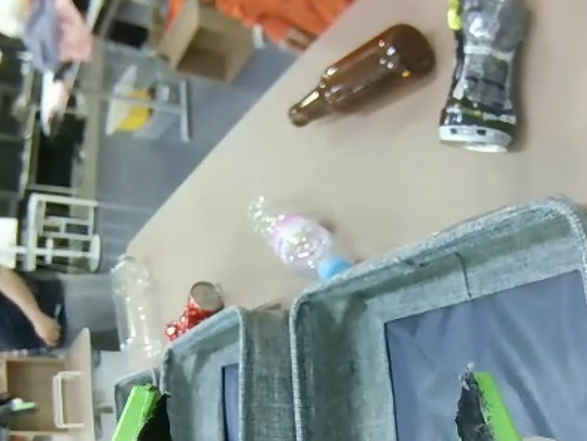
Question: the depth at the basket at pixel (461, 249)?
Answer: 36.6 cm

Question: How much distance separates the camera from the point at (341, 438)?
Answer: 46.9 cm

Question: For the point at (431, 97) and the black can at pixel (483, 64), whose distance to the camera is larger?
Answer: The point at (431, 97)

Question: How far is the point at (510, 215) from me, looking through this camera?
Answer: 30.3 cm

